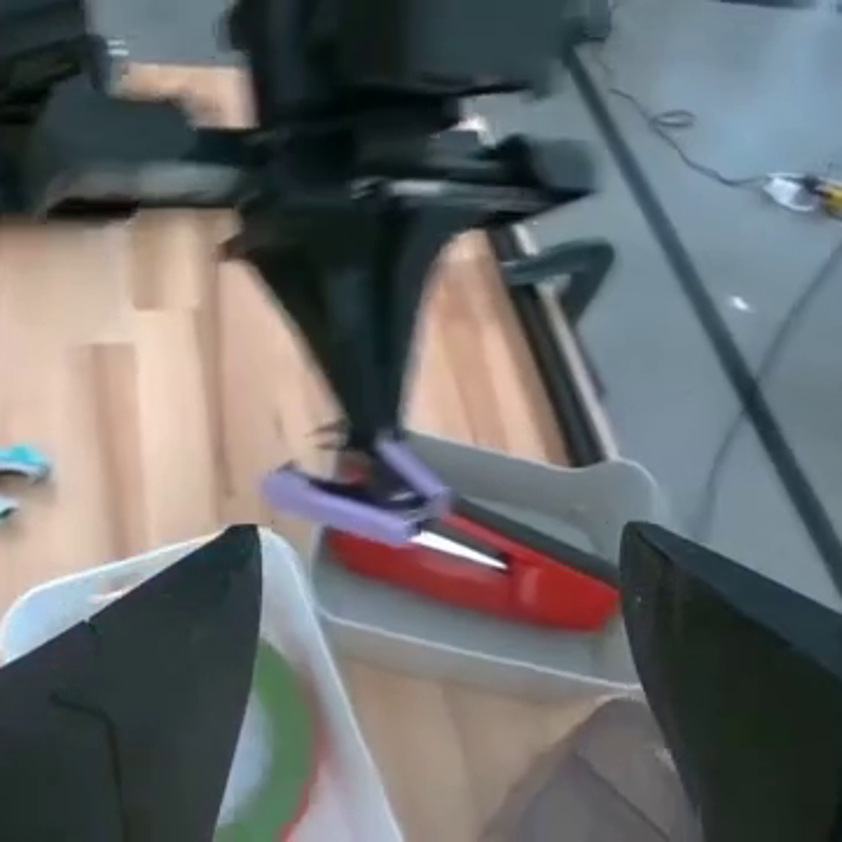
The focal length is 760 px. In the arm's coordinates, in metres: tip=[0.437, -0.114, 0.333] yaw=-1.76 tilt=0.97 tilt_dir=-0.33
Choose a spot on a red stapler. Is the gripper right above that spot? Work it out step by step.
Red stapler: pixel (480, 562)
Spot straight below the gripper: (282, 814)
Error right in the image ≈ 0.107 m
Error up in the image ≈ 0.137 m
Image right, in the arm's axes = (cos(yaw), sin(yaw)) = (cos(-1.76), sin(-1.76)) = (-0.188, -0.982)
Image up, in the arm's axes = (-sin(yaw), cos(yaw)) = (0.982, -0.188)
Move = error right · image right + error up · image up = 0.107 · (-0.188, -0.982) + 0.137 · (0.982, -0.188) = (0.114, -0.131) m
Target = tip + move = (0.437, -0.114) + (0.114, -0.131) = (0.551, -0.245) m
Length of the move = √(0.114² + (-0.131)²) = 0.174 m
Lined up (within 0.02 m)? 0.174 ≥ 0.02, so no
